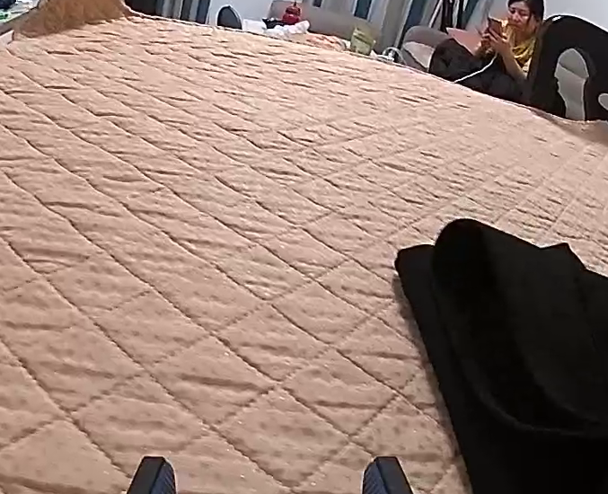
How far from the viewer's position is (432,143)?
45.9 centimetres

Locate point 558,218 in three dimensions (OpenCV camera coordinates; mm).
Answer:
(197, -27, 399)

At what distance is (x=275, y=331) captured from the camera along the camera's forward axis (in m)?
0.20

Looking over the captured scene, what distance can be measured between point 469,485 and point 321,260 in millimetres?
124

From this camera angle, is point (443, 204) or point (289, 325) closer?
point (289, 325)

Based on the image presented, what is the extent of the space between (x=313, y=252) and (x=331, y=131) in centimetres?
18.1

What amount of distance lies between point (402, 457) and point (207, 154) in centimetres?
21.5

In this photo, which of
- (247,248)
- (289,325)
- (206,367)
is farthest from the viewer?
(247,248)

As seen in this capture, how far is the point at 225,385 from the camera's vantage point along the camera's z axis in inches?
6.78

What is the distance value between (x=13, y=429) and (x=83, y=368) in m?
0.03

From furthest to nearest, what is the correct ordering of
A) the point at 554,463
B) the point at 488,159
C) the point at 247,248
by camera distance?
1. the point at 488,159
2. the point at 247,248
3. the point at 554,463

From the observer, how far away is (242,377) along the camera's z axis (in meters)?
0.18

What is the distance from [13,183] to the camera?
244 millimetres

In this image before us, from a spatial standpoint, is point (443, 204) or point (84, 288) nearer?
point (84, 288)

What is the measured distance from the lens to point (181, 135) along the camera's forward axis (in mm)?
335

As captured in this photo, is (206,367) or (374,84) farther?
(374,84)

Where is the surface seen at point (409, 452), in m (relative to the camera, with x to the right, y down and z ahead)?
(0.035, 0.065, 0.168)

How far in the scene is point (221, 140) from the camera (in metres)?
0.34

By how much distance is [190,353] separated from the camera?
181 mm

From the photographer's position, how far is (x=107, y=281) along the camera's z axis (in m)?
0.20

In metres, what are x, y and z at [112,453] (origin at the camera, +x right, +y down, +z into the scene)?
(-0.053, 0.056, 0.139)

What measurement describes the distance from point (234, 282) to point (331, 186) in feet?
0.40

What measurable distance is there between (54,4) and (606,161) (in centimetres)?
71.1
